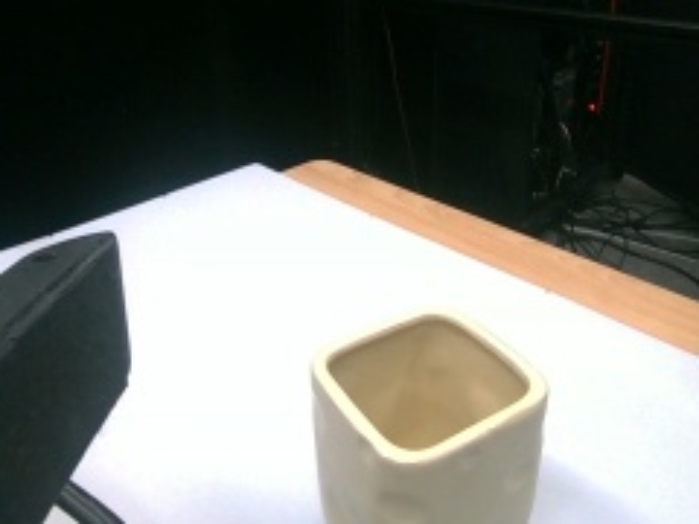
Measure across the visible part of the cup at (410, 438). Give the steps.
Physical size ≈ 9.3 cm
Edges: (316, 438), (540, 438)
Size in pixels = 540 - 316 = 224 px
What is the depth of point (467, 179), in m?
1.890
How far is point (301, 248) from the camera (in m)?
0.584
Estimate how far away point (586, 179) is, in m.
2.162
